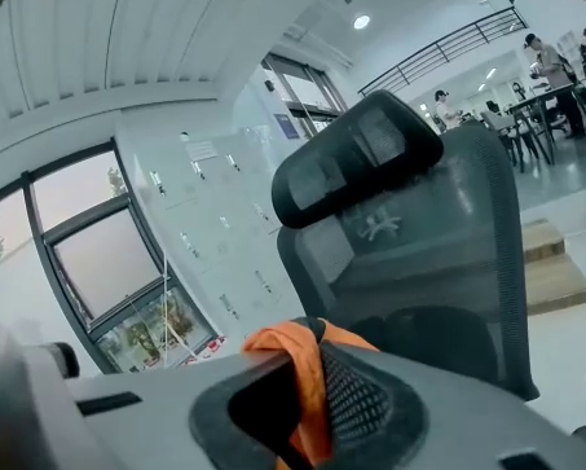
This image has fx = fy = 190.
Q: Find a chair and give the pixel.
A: (463, 295)
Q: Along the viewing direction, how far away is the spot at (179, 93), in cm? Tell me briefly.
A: It's 176.3 centimeters away.
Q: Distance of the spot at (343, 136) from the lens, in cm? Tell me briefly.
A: About 34.4 centimeters.
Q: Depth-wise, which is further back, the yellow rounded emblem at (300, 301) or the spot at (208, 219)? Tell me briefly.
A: I can't find the yellow rounded emblem in this picture.
